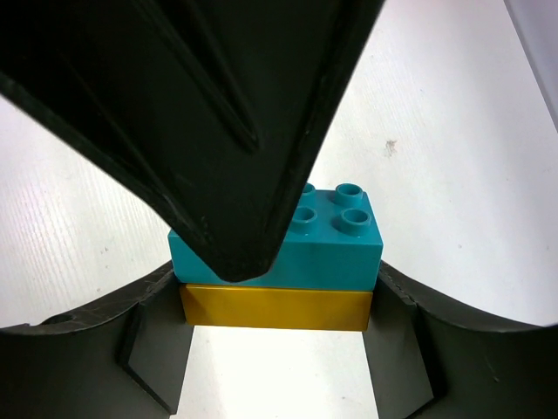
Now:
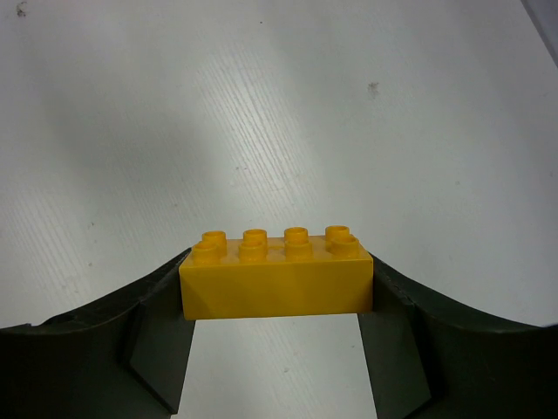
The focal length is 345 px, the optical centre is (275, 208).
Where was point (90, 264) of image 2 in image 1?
[98, 290]
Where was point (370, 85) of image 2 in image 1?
[389, 143]
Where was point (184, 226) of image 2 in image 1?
hidden
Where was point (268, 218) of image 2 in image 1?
hidden
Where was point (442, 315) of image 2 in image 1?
on the gripper
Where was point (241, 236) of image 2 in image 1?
hidden
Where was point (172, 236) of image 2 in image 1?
hidden
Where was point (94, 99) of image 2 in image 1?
hidden
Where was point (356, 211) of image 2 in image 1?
hidden
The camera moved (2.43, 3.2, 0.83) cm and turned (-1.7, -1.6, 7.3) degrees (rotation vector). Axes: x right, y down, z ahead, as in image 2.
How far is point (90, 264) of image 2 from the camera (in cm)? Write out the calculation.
Same point in image 1: (98, 290)
Lens distortion: small
With the camera's turn undone = (98, 290) rotated by (1.7, 1.6, -7.3) degrees = (122, 299)
Shift in y = 299 - 264 = 35 px
Pixels from centre = 299 - 208 = 91 px
Depth = (focal length * move down - pixels from centre * move ahead) / shift = (345 * 3.2 - 91 * 0.83) / 35 = (1104 - 75.53) / 35 = 1028.47 / 35 = 29.4 cm
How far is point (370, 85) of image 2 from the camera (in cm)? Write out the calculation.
Same point in image 1: (389, 143)
Lens distortion: small
With the camera's turn undone = (389, 143) rotated by (1.7, 1.6, -7.3) degrees = (391, 117)
Shift in y = 117 - 85 = 32 px
Pixels from centre = 117 - 208 = -91 px
Depth = (focal length * move down - pixels from centre * move ahead) / shift = (345 * 3.2 - (-91) * 0.83) / 32 = (1104 - (-75.53)) / 32 = 1179.53 / 32 = 36.9 cm
